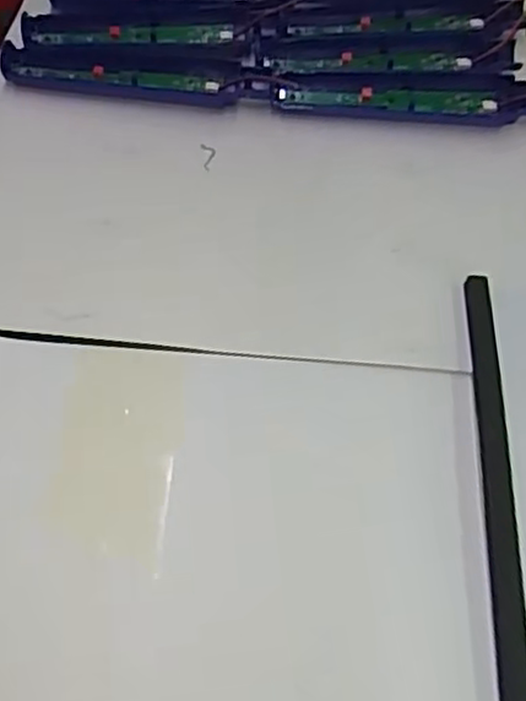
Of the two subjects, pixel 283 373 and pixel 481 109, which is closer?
pixel 283 373

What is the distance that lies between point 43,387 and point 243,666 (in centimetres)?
15.9

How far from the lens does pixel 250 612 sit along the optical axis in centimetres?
34.7

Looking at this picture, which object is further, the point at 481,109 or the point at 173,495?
the point at 481,109

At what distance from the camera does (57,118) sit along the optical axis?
0.478 meters

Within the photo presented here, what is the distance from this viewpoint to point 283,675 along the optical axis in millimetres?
337

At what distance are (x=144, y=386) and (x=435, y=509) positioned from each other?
14.9cm

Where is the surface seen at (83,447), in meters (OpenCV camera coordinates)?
(-0.087, 0.047, 0.376)

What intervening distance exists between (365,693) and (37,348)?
8.62 inches

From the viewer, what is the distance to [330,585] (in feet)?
1.153

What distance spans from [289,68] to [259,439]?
0.264m

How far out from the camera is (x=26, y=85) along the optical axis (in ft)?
1.596

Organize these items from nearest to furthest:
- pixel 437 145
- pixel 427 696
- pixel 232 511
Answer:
pixel 427 696 → pixel 232 511 → pixel 437 145

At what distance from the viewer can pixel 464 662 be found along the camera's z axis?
33.7 cm

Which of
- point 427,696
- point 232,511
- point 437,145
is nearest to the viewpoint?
point 427,696

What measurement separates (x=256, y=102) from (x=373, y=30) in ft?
0.379

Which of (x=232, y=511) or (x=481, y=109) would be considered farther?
(x=481, y=109)

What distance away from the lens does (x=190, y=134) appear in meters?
0.479

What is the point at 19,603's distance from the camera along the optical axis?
0.338 metres

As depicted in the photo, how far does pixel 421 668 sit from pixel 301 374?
142 mm

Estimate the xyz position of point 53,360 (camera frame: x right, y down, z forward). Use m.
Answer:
(-0.107, 0.005, 0.391)

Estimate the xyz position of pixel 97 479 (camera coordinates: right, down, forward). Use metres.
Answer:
(-0.079, 0.061, 0.370)

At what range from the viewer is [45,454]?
372 millimetres
